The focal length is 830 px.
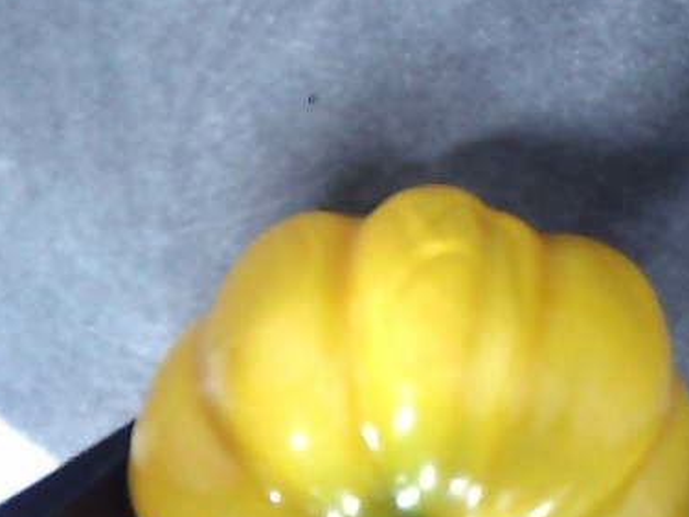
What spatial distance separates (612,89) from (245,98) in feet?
0.198

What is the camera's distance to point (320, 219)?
0.366 ft

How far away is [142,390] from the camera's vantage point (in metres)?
0.161

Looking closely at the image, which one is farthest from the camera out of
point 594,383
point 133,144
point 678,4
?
point 133,144

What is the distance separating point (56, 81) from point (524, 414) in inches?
3.87

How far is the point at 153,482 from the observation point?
0.334ft

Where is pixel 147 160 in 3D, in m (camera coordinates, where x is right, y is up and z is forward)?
(-0.034, 0.017, 0.146)

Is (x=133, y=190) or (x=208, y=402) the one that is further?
(x=133, y=190)

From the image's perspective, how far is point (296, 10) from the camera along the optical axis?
0.134 meters

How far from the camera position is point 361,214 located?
0.143 m

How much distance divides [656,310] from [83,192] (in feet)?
0.325

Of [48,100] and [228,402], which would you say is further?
[48,100]

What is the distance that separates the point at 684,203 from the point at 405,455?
0.071 m

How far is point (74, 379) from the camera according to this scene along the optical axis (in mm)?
163

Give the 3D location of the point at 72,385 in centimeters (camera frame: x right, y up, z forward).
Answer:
(-5.1, -2.4, 16.3)

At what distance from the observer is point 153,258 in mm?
152

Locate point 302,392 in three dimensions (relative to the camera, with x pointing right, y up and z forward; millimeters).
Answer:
(-5, -15, 95)

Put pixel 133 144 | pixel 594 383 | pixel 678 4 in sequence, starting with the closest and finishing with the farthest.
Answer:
pixel 594 383
pixel 678 4
pixel 133 144

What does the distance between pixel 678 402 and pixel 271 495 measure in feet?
0.170

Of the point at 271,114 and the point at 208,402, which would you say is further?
the point at 271,114

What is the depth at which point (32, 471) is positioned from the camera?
17.1 cm

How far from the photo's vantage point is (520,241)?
0.347 feet
